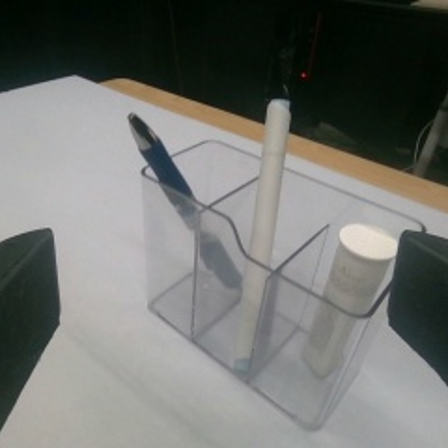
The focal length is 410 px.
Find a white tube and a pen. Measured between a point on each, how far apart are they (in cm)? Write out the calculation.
White tube: at (279, 116), depth ≈ 20.5 cm
Pen: at (154, 150), depth ≈ 20.3 cm
Offset across the image ≈ 6.5 cm
Depth offset = 20.5 − 20.3 = 0.2 cm
Distance = √(offset across the image² + depth offset²) = √(6.5² + 0.2²) = 6.5 cm
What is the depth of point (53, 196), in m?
0.38
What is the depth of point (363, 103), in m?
1.85
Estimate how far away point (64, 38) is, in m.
1.19
